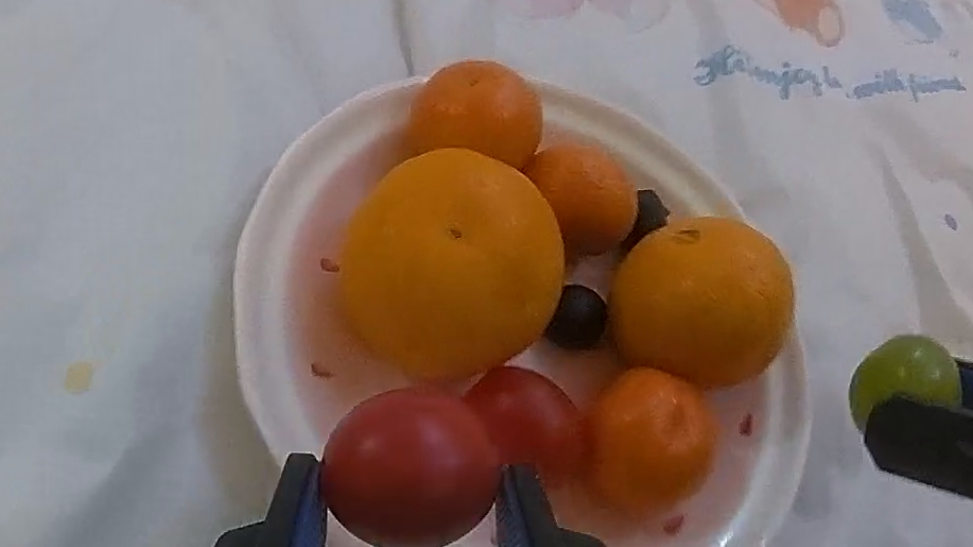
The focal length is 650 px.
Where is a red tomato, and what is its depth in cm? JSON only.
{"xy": [406, 463], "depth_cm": 10.7}
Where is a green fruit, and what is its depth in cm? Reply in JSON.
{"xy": [914, 366], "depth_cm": 12.0}
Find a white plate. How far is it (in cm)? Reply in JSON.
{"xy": [307, 372], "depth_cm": 18.1}
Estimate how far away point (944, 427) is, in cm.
10.3
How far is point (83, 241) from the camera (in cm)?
17.9
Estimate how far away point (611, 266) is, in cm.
22.5
